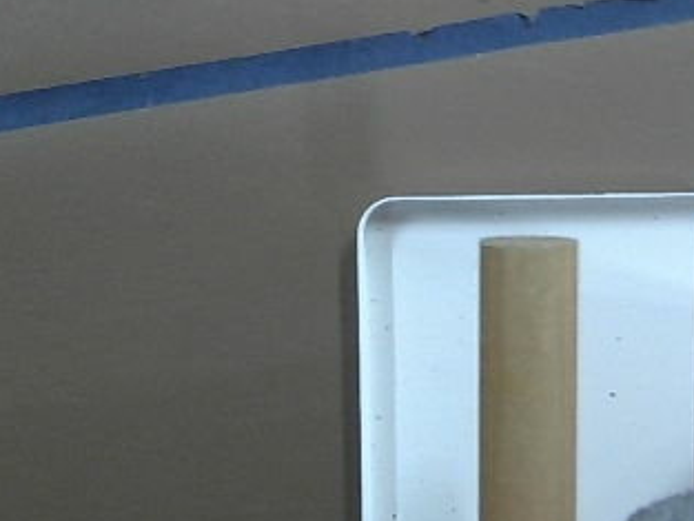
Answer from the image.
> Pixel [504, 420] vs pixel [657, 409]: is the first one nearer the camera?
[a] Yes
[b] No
a
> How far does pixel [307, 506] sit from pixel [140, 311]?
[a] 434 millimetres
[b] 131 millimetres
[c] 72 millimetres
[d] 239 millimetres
c
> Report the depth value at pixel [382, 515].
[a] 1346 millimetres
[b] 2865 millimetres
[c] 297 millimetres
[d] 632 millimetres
c
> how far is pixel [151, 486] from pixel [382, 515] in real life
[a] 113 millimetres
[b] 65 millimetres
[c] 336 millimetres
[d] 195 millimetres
b
